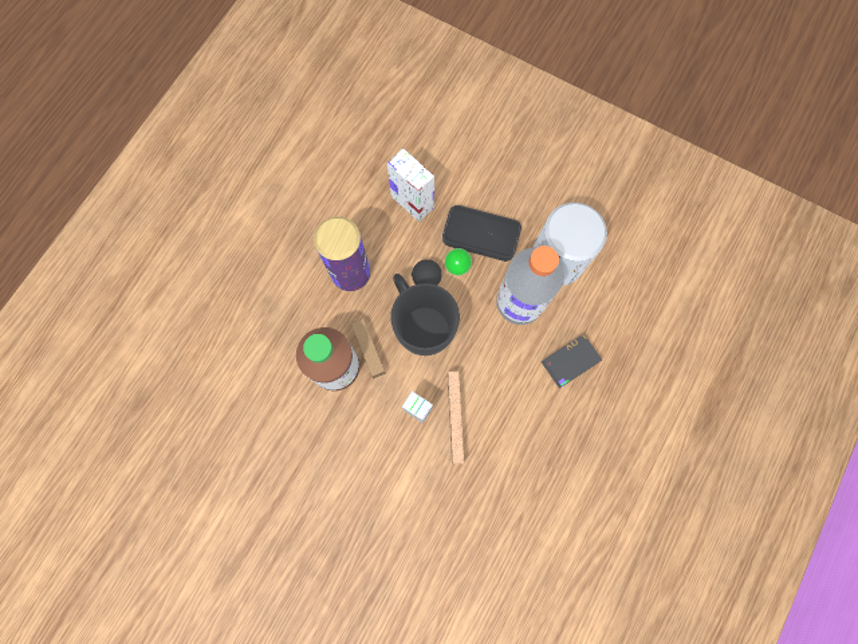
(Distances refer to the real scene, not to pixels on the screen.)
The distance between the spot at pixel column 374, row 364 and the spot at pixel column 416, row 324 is 8.0 cm.
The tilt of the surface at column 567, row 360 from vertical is 90°.
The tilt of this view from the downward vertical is 13°.
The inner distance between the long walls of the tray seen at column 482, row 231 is 5.2 cm.
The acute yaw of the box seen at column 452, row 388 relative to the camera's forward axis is 4°.
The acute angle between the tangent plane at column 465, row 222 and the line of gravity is 90°.
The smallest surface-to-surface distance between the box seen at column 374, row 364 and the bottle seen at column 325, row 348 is 0.8 cm.
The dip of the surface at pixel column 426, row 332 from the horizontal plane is 0°.
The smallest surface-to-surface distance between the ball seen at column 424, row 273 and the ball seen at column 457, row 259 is 0.8 cm.
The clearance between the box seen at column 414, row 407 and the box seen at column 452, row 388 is 2.1 cm.
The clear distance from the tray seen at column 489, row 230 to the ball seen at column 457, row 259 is 0.6 cm.
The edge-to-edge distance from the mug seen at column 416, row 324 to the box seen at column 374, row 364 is 3.1 cm.
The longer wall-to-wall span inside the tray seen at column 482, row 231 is 9.7 cm.
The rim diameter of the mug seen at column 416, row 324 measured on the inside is 7.6 cm.
